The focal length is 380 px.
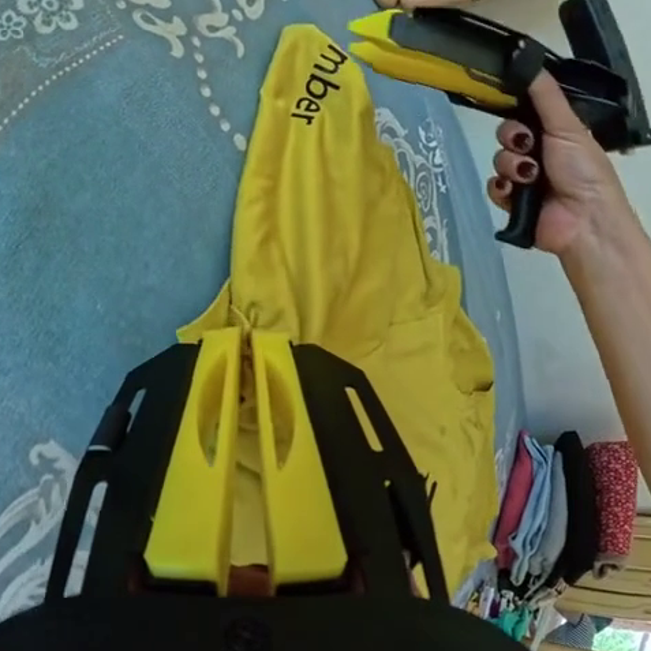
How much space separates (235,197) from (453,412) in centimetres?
44.1

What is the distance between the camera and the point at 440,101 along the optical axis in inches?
23.09

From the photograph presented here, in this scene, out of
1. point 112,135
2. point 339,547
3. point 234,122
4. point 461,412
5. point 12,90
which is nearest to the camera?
point 339,547

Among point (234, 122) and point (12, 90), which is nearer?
point (12, 90)

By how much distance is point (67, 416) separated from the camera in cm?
13.9

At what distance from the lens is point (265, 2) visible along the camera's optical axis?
0.26m

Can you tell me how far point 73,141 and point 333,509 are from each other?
0.18 metres

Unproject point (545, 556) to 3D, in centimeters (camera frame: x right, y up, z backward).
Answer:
(65.6, -62.3, -88.8)

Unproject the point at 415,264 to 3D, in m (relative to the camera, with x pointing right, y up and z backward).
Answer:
(0.098, 0.066, -0.413)

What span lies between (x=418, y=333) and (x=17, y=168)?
387mm

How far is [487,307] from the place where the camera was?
0.72 meters

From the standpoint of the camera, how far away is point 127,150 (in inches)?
6.52

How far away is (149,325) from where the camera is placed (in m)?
0.17

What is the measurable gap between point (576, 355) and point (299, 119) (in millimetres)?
1074

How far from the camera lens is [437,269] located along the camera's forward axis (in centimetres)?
46.0

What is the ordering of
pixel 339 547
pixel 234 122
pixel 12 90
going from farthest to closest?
pixel 234 122
pixel 12 90
pixel 339 547

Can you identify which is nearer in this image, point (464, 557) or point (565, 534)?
point (464, 557)

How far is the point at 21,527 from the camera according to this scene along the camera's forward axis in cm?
11.5

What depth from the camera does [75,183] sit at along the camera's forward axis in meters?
0.14

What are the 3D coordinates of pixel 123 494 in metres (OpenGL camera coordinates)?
(-0.039, -0.034, -0.064)

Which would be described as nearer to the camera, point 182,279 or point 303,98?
point 182,279

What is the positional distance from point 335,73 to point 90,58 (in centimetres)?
19.4

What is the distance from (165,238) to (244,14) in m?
0.20
